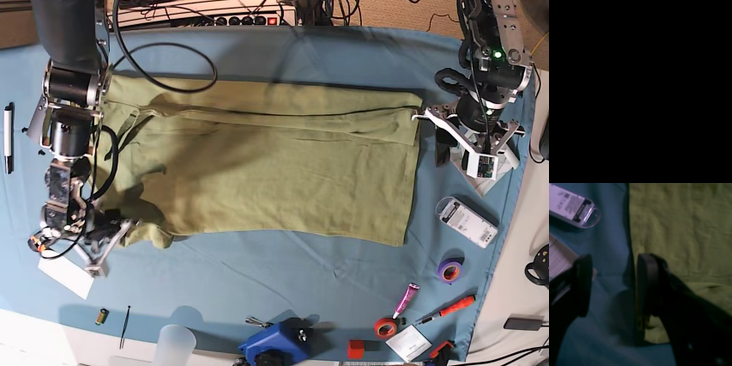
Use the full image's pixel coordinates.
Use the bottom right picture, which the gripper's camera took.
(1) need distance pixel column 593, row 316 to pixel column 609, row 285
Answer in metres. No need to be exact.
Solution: 0.05 m
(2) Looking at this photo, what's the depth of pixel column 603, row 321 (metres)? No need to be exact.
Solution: 0.21 m
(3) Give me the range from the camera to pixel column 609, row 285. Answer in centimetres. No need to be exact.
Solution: 22 cm
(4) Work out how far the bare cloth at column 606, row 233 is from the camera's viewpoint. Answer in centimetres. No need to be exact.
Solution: 24 cm
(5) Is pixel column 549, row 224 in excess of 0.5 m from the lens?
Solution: no
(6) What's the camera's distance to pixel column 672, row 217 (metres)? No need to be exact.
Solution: 0.25 m
